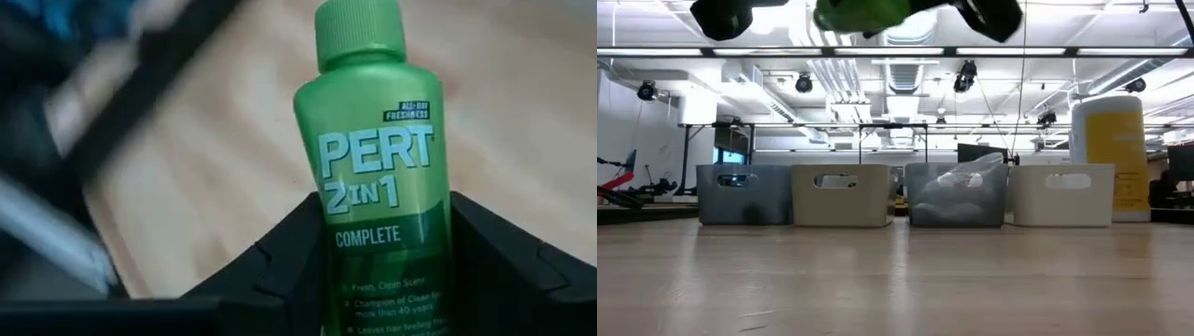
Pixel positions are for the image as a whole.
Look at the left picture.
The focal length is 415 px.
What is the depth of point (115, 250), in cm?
38.5
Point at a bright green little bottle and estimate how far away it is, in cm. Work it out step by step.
Pixel: (378, 211)
Endpoints: (319, 191), (448, 180)
Apparent span = sqrt((448 - 319)^2 + (191 - 180)^2) = 129 px
Real span: about 2.9 cm
Distance = focal length * real span / apparent span = 415 * 2.9 / 129 = 9.3 cm
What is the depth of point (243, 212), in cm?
33.9
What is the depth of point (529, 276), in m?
0.064
